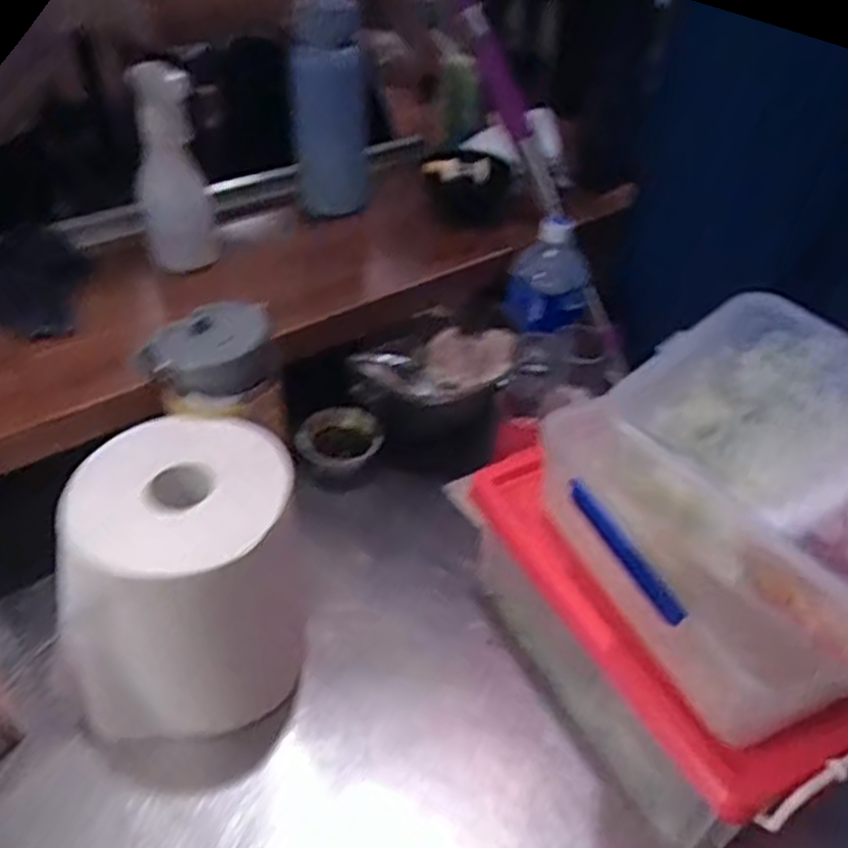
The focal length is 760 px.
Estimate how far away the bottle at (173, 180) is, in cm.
72.5
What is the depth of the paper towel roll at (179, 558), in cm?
56.3
